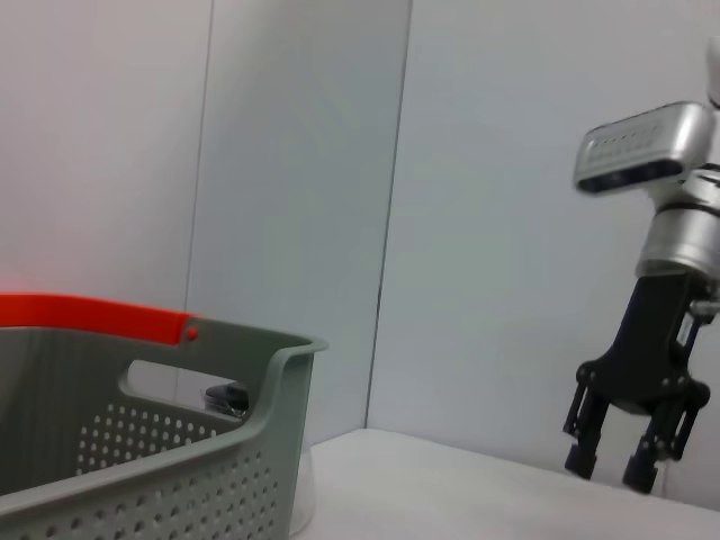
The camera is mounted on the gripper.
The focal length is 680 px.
> I need to know: is the spot at pixel (488,354) over 20 inches from the camera? True or false?
true
> Depth to the spot at pixel (239,195), please.
roughly 27.5 inches
> how far is the spot at pixel (489,171) from the spot at pixel (605,77) in real life
roughly 7.1 inches
